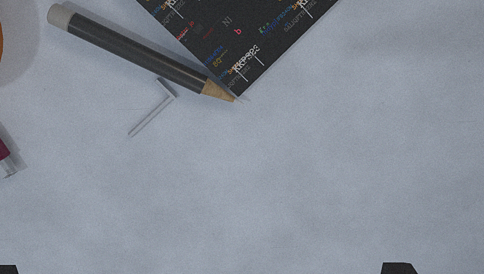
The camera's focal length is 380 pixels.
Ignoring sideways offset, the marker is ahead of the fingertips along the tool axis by 184 mm.
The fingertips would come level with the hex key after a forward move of 193 mm.
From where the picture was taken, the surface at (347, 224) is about 338 mm away.
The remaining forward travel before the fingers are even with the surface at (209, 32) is 188 mm.
